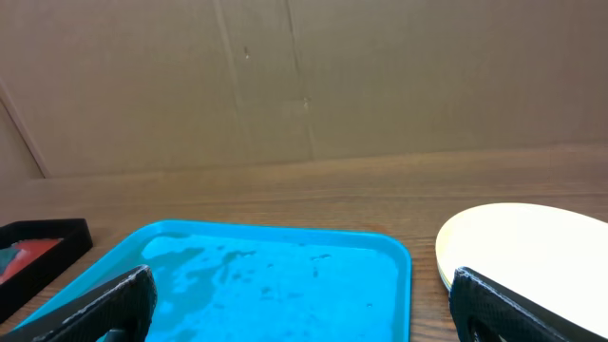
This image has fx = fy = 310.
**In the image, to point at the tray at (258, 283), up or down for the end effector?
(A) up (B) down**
B

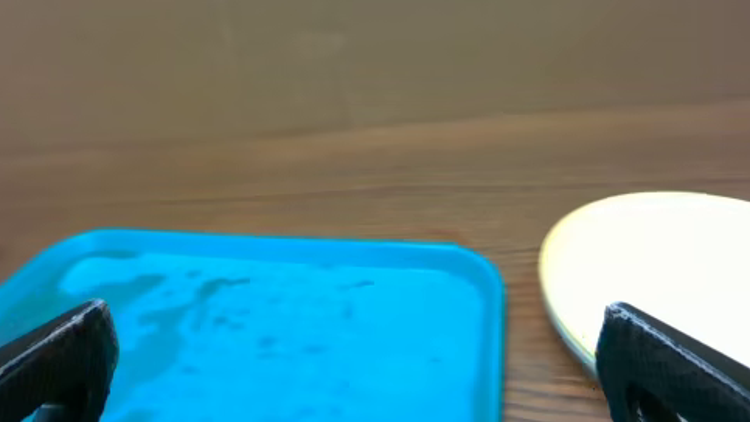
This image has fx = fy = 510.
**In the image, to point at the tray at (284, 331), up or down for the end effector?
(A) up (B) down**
B

